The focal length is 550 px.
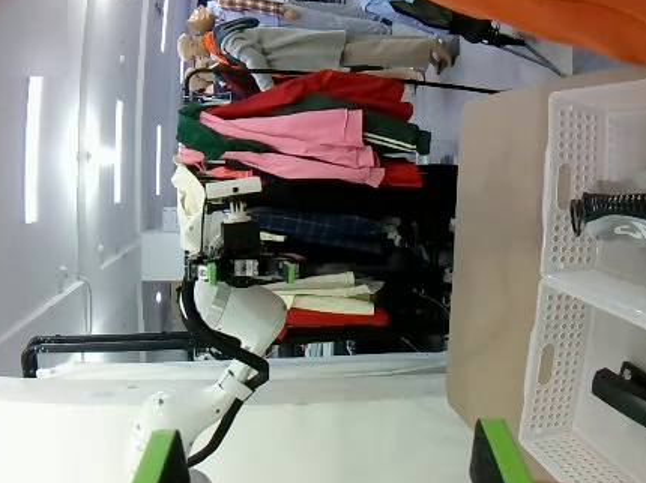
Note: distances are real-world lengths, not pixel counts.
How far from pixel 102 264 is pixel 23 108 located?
1933 millimetres

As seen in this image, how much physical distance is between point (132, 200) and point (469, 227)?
5173mm

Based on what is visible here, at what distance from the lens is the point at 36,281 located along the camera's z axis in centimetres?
314.4

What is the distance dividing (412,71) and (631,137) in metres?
2.974

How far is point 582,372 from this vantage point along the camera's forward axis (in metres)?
0.610

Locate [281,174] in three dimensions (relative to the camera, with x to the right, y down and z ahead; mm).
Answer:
(-143, -232, 1877)

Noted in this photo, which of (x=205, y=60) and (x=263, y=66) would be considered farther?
(x=205, y=60)

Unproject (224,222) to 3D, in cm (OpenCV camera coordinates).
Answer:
(-13.7, -2.7, 75.5)

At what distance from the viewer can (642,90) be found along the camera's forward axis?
0.452 meters

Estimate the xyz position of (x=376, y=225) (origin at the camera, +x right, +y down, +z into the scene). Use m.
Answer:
(0.195, -0.059, 1.996)

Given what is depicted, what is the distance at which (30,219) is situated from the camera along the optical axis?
3.093 metres

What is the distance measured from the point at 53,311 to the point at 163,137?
3.007m

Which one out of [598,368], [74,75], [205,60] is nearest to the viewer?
[598,368]

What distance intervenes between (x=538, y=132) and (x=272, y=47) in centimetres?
280.0

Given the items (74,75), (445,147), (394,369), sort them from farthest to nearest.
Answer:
(74,75) → (445,147) → (394,369)

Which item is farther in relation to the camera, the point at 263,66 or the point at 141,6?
the point at 141,6

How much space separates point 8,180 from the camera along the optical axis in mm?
2753

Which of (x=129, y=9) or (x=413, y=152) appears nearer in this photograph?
(x=413, y=152)

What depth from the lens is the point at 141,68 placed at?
5392 millimetres

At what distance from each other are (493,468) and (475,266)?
846mm

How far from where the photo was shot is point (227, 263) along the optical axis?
0.755 meters

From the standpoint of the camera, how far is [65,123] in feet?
12.327

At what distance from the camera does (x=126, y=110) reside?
5350 millimetres
